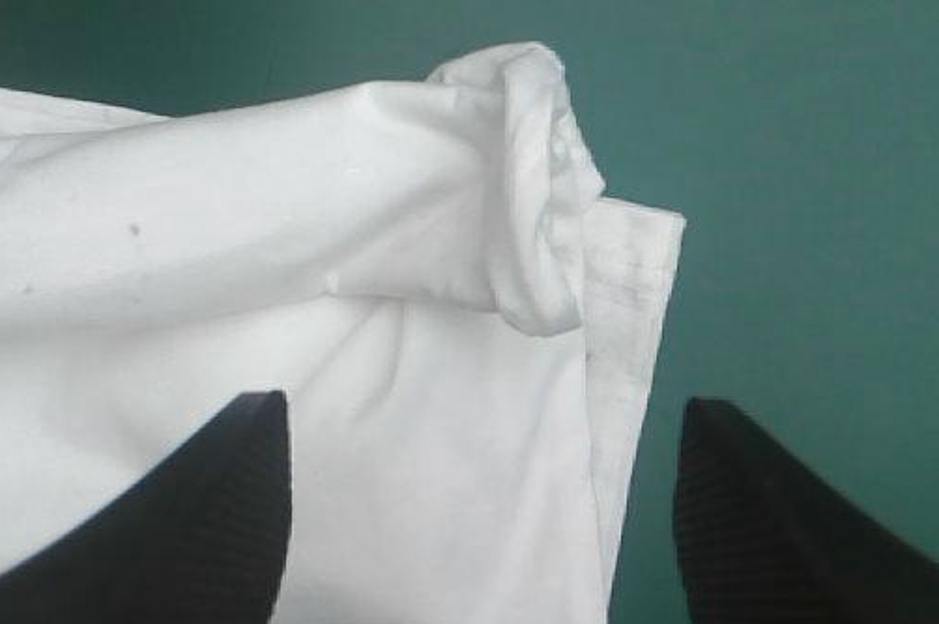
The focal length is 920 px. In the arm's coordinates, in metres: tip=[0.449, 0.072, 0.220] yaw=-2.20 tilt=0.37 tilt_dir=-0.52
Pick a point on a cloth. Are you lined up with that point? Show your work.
Cloth: at (397, 253)
Spot straight below the gripper: (495, 343)
Gap right in the image ≈ -0.023 m
Gap up in the image ≈ 0.024 m
Image right, in the arm's axes = (cos(yaw), sin(yaw)) = (cos(-2.20), sin(-2.20)) = (-0.589, -0.808)
Image up, in the arm's axes = (-sin(yaw), cos(yaw)) = (0.808, -0.589)
Move = gap right · image right + gap up · image up = -0.023 · (-0.589, -0.808) + 0.024 · (0.808, -0.589) = (0.033, 0.004) m
Target = tip + move = (0.449, 0.072) + (0.033, 0.004) = (0.482, 0.076) m
Distance to move = √(0.033² + 0.004²) = 0.033 m
Lined up (within 0.02 m)? 0.033 ≥ 0.02, so no
